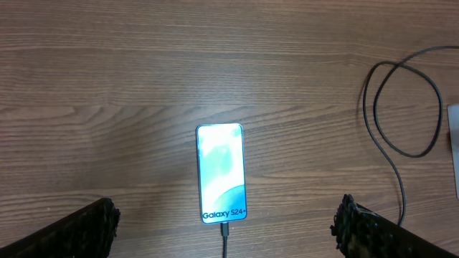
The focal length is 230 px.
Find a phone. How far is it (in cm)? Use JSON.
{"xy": [219, 137], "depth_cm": 37.9}
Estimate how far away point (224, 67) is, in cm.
39.7
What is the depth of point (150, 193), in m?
0.36
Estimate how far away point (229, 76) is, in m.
0.40
